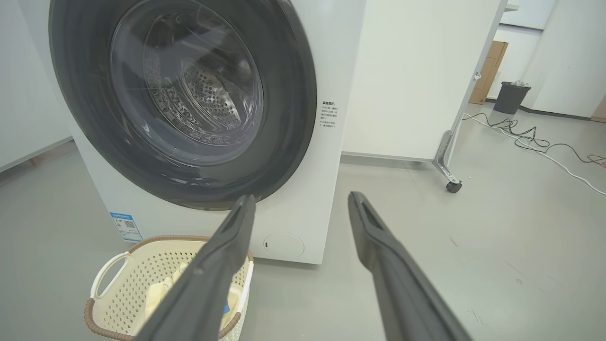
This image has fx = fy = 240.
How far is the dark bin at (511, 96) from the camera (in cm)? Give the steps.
Real size ≈ 23.1 cm
Edge pixels: (499, 93), (522, 100)
Size in the image = √((522 − 499)² + (100 − 93)²) = 24 px
Depth = focal length × real size ÷ size in the image = 240 × 23.1 ÷ 24 = 231.0 cm
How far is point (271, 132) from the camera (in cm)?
43.0
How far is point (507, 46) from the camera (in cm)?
258.3
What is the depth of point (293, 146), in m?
0.424
